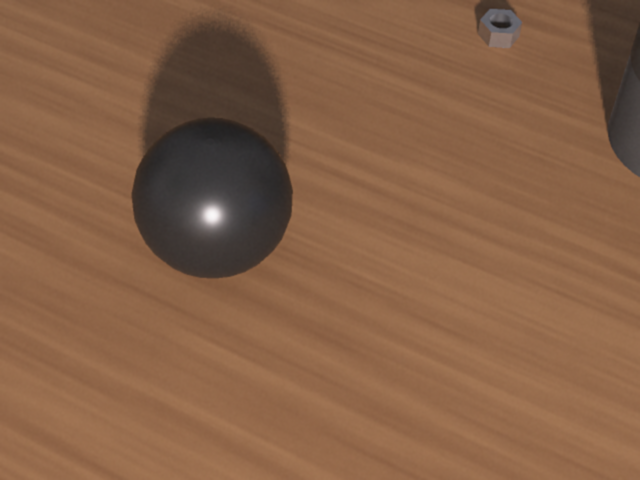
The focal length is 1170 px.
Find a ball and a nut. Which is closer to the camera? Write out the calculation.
Ball: at (212, 198), depth ≈ 38.4 cm
Nut: at (499, 28), depth ≈ 50.9 cm
Depths: 38.4 < 50.9
Closer: ball
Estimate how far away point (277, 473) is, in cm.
37.6
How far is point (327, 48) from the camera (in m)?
0.51
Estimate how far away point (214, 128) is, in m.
0.40
